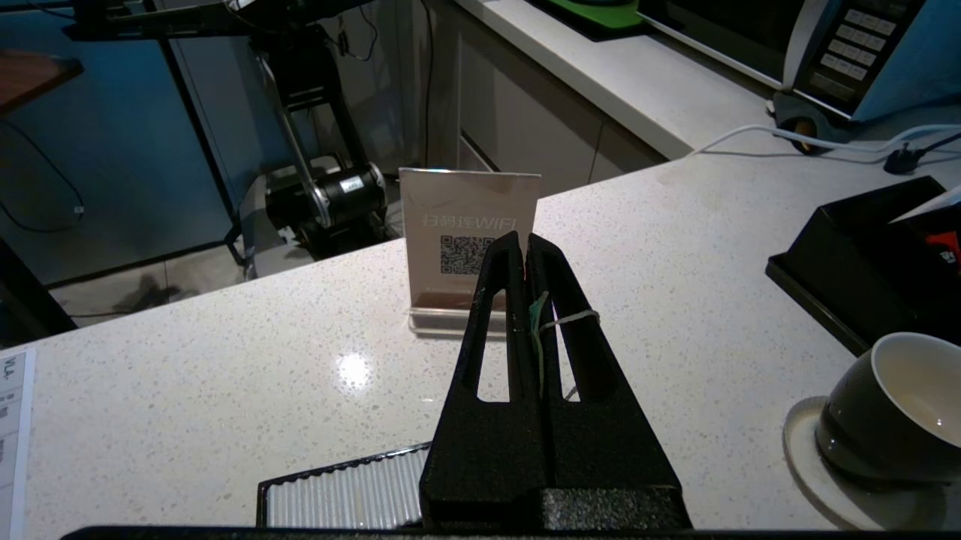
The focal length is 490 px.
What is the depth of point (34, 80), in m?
0.86
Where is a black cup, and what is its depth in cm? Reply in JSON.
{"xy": [889, 426], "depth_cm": 30.8}
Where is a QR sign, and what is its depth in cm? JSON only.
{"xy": [462, 248], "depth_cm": 39.9}
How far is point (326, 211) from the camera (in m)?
1.19
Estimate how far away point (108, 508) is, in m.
0.33
